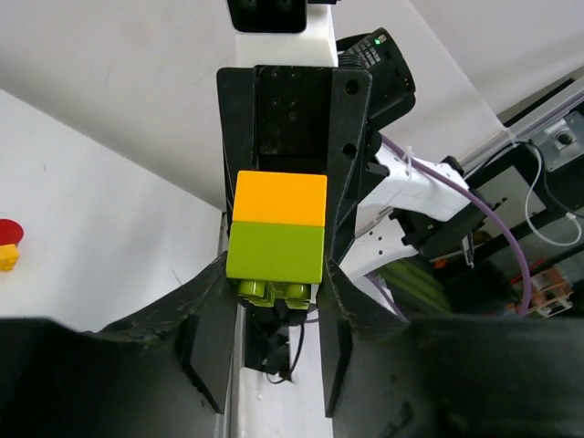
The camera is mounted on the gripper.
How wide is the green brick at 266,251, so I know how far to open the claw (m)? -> It's about 0.019 m across.
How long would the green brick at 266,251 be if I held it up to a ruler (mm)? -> I'd say 31 mm.
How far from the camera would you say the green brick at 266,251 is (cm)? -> About 12.0 cm from the camera.
